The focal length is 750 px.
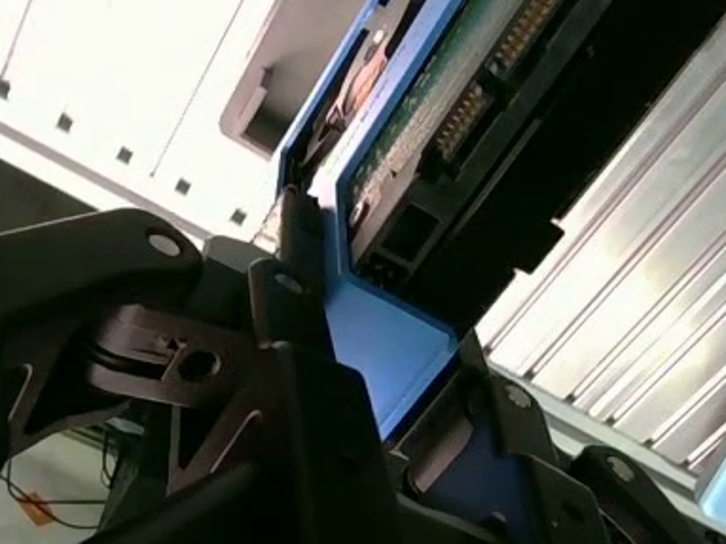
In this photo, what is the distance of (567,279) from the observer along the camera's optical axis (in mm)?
516

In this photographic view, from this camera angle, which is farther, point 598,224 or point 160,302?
point 598,224

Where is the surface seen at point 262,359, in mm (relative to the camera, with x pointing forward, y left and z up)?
(97, 13, -11)

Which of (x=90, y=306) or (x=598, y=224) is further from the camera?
(x=598, y=224)

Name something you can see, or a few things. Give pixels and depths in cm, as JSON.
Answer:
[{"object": "disk", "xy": [499, 40], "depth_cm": 12.2}]

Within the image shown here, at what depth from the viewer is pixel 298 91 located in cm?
44.1

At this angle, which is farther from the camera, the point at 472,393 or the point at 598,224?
the point at 598,224

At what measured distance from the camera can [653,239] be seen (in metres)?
0.51

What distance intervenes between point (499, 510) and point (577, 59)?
6.8 cm

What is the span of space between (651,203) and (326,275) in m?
0.41

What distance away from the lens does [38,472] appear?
1425mm

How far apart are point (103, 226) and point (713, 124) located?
1.475 feet

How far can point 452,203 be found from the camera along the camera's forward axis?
0.423 feet

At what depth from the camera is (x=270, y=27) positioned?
426 millimetres

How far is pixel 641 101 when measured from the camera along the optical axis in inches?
4.69

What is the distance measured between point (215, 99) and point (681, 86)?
0.27 m

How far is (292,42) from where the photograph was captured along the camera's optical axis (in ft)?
1.41

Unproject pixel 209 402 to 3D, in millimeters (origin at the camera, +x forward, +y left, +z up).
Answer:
(112, 23, -20)
